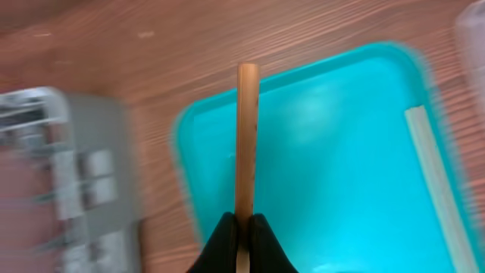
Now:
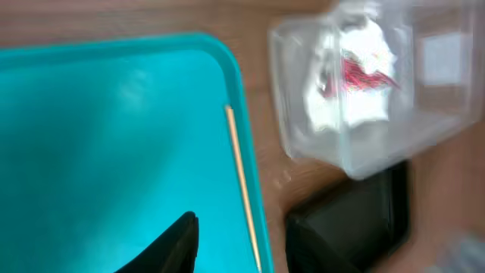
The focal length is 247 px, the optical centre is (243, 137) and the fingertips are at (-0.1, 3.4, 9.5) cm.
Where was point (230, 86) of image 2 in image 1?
[414, 87]
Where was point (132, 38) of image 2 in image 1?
[314, 61]
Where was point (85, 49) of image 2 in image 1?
[279, 77]
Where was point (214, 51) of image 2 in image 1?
[391, 57]
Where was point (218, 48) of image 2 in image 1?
[396, 52]
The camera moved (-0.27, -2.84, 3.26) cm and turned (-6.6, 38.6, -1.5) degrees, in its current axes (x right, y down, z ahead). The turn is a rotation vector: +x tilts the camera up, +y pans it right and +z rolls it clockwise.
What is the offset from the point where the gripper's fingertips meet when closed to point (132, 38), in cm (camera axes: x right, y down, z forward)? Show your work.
In image 1: (314, 61)
Lens distortion: small
With the camera's turn undone = (314, 61) rotated by (6.6, -38.6, 1.5) degrees = (142, 24)
Shift in y = 24 - 38 = -14 px
Pixels from centre = 24 - 137 = -113 px
Depth = (focal length × move down - pixels from centre × move ahead) / shift = (247 × (-2.84) - (-113) × 3.26) / (-14) = (-701.48 - (-368.38)) / (-14) = -333.1 / (-14) = 23.8 cm
Right of the camera = (x - centre x) × depth / focal length = (132 - 243) × 23.8 / 247 = -10.7 cm
Down from the camera = (y - centre y) × depth / focal length = (38 - 137) × 23.8 / 247 = -9.5 cm
Offset = (right, down, depth) - fingertips = (-10.7, -9.5, 23.8) - (-0.1, 3.4, 9.5) = (-10.6, -12.9, 14.3) cm
Between the fingers? no
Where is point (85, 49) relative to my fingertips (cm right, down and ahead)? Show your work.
In image 1: (279, 77)
Lens distortion: small, but the point shifts too little to triangulate reliably
Depth ≈ 21.7 cm
Right of the camera ≈ -14.1 cm
Down from the camera ≈ -7.8 cm
Offset = (right, down, depth) - fingertips = (-14.1, -7.8, 21.7) - (-0.1, 3.4, 9.5) = (-14.0, -11.2, 12.2) cm
Between the fingers? no
